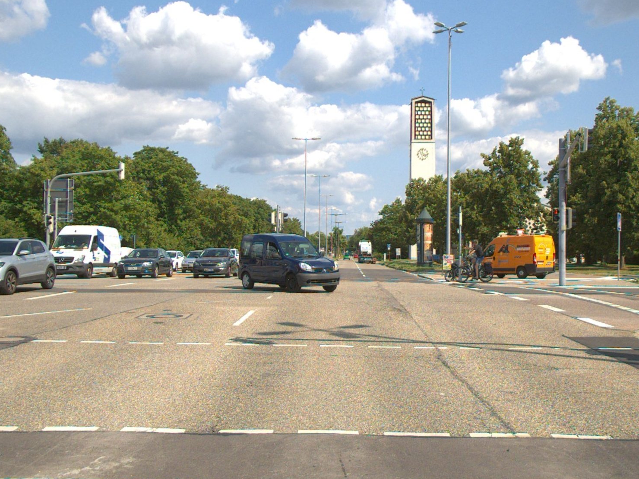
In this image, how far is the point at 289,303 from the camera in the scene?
17190mm

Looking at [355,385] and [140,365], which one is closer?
[355,385]

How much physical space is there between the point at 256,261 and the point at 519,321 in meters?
10.9

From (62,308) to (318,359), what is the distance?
28.8 ft

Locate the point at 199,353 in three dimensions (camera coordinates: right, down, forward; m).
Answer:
(-1.60, 1.45, 9.40)

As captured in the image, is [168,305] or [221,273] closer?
[168,305]

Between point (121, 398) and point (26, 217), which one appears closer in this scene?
point (121, 398)

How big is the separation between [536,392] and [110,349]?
570 cm

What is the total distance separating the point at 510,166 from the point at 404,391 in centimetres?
4980

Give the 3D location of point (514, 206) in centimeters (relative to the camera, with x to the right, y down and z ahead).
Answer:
(1573, -257, 5555)

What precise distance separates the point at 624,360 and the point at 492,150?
4623 centimetres

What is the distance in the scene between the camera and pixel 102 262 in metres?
35.7

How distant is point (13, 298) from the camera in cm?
1941

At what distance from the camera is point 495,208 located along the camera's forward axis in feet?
182

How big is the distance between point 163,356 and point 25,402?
263 cm

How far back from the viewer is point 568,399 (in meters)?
6.98

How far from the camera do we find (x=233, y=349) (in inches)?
388

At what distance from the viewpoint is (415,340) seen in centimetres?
1087

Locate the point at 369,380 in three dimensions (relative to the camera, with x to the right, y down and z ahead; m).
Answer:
(0.56, 1.51, 7.77)

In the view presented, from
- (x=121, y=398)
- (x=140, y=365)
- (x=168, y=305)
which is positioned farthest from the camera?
(x=168, y=305)

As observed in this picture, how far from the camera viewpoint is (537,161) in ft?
173

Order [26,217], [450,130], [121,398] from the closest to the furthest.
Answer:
[121,398]
[450,130]
[26,217]

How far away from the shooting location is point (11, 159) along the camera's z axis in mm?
62156
